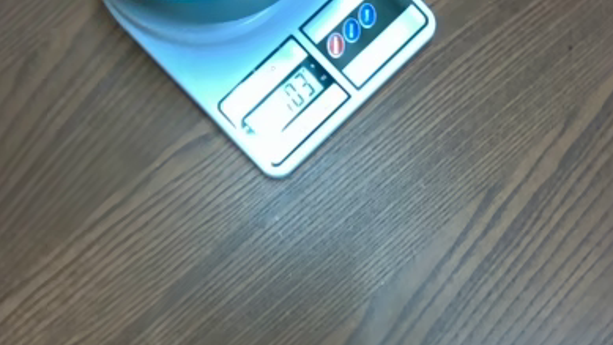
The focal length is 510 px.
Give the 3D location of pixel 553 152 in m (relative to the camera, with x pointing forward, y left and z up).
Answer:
(0.341, -0.164, 0.013)

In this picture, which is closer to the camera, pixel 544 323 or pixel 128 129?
pixel 544 323

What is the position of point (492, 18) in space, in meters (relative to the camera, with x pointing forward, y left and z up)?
(0.360, -0.127, 0.105)

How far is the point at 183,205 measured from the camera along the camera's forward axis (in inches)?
13.33

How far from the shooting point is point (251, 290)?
1.074 feet

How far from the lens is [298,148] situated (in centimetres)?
33.0

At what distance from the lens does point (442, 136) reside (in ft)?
1.13

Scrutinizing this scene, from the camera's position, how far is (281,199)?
13.32 inches

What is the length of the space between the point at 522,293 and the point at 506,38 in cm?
17.2

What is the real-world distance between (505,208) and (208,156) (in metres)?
0.20

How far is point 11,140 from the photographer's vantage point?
35.0cm

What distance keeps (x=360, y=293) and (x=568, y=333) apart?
0.13 m

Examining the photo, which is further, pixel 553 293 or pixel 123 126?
pixel 123 126

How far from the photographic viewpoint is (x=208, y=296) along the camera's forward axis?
327mm

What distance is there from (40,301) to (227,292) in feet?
0.41

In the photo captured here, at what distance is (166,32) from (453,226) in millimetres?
216

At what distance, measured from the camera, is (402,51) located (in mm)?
341

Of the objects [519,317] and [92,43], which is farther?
[92,43]

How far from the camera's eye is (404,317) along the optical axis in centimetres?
32.2

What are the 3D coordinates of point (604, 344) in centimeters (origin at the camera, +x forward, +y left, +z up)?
(31.7, -18.9, -10.9)

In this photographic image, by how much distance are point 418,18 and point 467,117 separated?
0.238 feet
